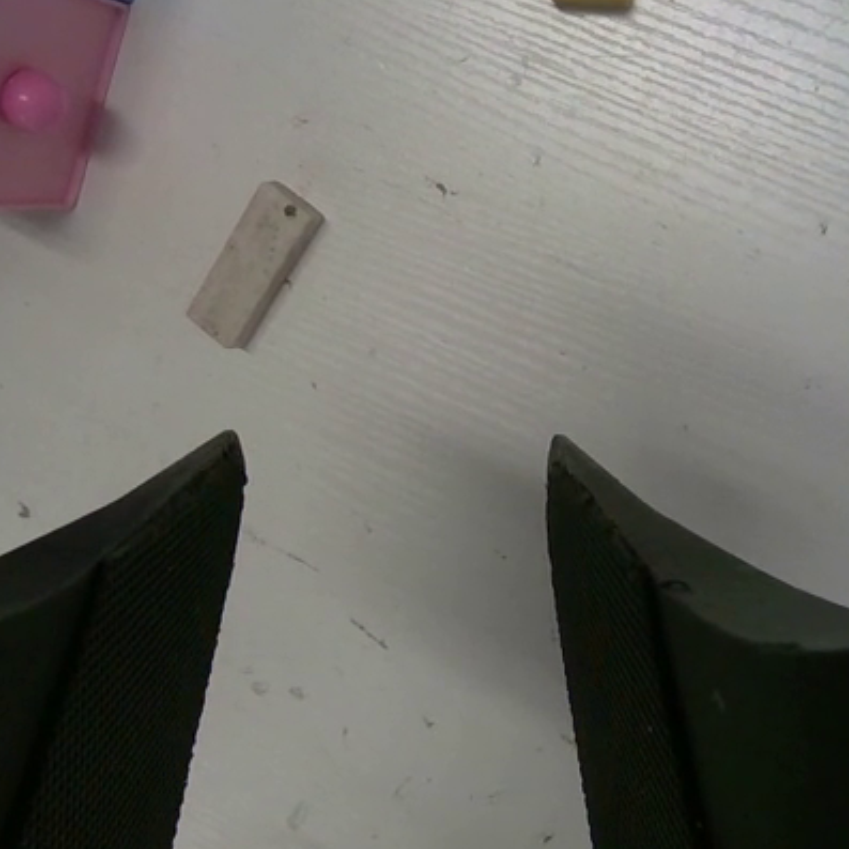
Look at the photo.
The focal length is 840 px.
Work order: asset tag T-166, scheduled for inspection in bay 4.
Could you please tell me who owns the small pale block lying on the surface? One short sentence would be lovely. I can't tell from the photo who owns the block.
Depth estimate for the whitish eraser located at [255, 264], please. About 0.269 m.
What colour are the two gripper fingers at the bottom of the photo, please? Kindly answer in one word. Black
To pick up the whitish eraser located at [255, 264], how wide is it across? About 0.023 m.
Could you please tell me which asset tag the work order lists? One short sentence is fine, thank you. The work order lists asset tag T-166.
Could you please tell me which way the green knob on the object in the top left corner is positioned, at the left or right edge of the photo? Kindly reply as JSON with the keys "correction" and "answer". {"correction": "The knob is pink, not green.", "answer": "left"}
